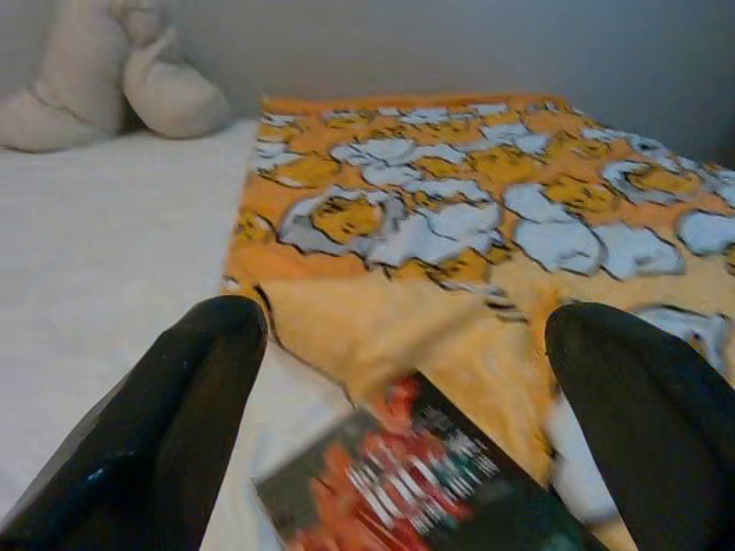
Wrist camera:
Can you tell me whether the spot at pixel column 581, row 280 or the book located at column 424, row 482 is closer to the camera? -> book located at column 424, row 482
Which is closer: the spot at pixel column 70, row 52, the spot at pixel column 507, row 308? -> spot at pixel column 507, row 308
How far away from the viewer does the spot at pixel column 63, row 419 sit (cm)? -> 36.5
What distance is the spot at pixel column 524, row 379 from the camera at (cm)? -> 33.3
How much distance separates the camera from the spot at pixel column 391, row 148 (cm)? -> 87.0
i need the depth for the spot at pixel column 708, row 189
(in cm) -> 68.2
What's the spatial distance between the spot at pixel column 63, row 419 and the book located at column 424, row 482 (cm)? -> 28.6
